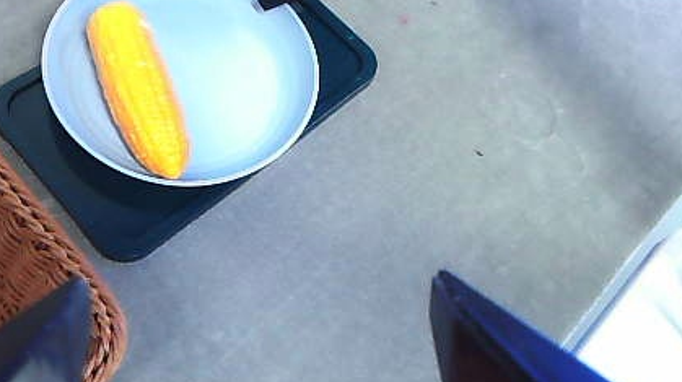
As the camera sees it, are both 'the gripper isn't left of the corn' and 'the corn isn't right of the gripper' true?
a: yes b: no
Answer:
a
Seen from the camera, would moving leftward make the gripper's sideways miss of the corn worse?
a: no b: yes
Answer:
a
